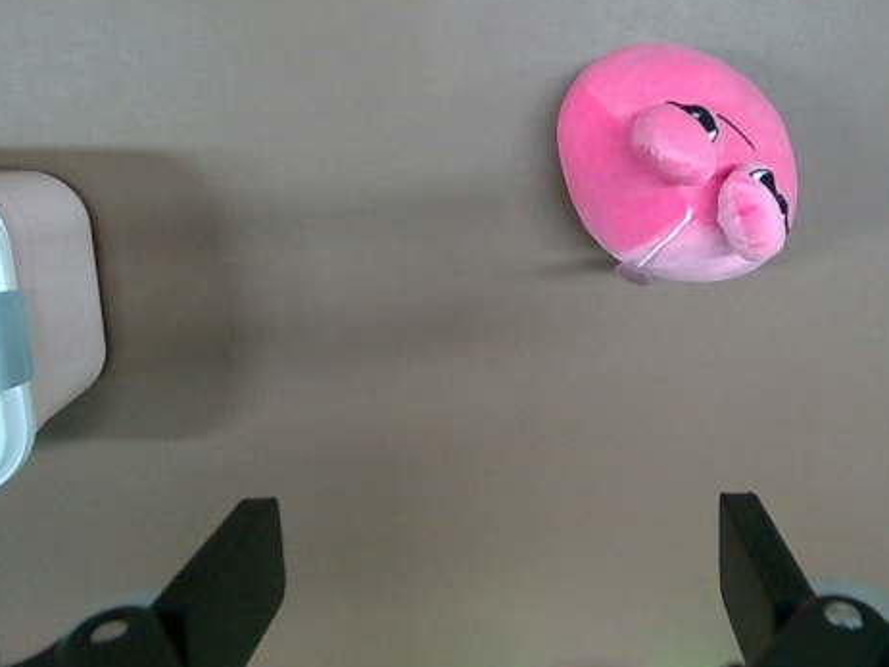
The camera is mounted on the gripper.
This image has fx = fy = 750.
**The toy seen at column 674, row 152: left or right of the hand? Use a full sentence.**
In this image, the toy seen at column 674, row 152 sits on the gripper's right.

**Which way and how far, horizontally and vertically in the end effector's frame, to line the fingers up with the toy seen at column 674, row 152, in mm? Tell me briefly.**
Shift 82mm to the right and 77mm up.

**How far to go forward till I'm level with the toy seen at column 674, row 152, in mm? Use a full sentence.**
For the fingertips to be even with the toy seen at column 674, row 152, the arm must advance 254mm.

